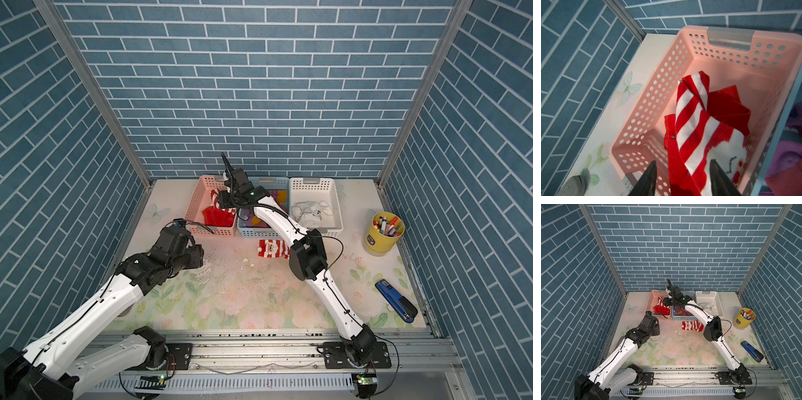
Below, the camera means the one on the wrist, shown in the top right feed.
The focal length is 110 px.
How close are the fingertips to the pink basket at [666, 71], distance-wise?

0.193m.

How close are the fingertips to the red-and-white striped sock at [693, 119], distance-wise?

0.058m.

